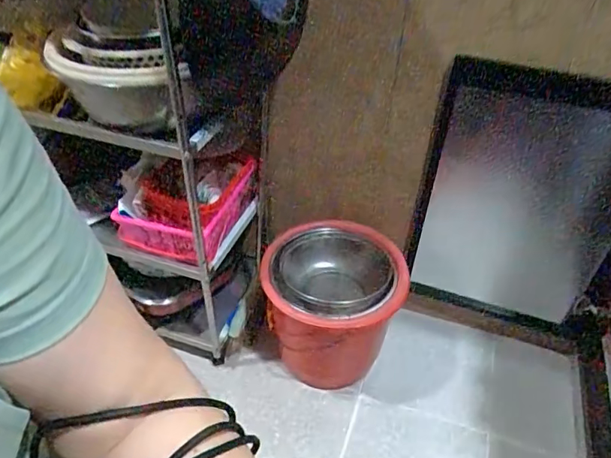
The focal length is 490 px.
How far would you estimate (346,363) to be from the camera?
1194 millimetres

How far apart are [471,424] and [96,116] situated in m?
1.030

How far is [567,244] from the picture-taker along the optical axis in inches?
45.68

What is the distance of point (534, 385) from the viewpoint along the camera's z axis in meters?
1.173

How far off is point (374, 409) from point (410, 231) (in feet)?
1.452

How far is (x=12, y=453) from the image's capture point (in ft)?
0.777

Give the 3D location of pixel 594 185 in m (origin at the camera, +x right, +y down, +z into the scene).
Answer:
(0.606, -0.091, 1.025)

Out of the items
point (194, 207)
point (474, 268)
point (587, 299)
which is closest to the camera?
point (194, 207)

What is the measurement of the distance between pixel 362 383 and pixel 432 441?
7.99 inches

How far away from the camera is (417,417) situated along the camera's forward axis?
115.2 cm

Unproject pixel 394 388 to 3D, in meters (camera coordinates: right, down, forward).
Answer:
(0.223, 0.401, 1.226)

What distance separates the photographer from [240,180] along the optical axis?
1.106m

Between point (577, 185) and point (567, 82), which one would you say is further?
point (577, 185)

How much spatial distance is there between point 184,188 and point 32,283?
694mm

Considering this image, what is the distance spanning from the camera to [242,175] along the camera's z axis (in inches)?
43.10

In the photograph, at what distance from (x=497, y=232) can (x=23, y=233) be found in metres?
1.184

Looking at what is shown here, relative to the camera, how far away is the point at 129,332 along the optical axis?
29.6cm

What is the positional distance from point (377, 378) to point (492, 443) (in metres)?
0.300

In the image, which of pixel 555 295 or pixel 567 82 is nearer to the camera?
pixel 567 82

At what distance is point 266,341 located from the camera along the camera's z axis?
1.233 meters

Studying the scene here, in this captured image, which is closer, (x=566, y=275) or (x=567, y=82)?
(x=567, y=82)

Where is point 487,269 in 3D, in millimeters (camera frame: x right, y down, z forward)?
(480, 106, 1287)

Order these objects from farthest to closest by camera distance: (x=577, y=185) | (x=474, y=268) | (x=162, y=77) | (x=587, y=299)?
(x=474, y=268), (x=587, y=299), (x=577, y=185), (x=162, y=77)
